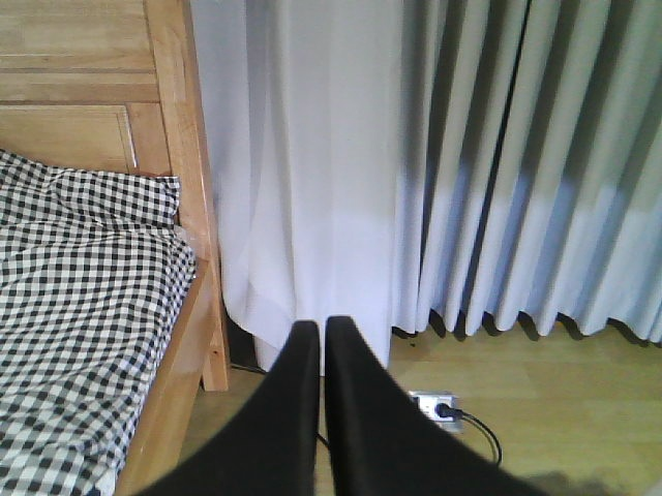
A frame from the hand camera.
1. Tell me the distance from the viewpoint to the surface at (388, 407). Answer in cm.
8.1
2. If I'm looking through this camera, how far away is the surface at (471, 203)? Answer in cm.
126.6
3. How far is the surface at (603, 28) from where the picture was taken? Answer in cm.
107.8
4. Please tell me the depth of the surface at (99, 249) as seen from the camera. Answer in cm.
85.6
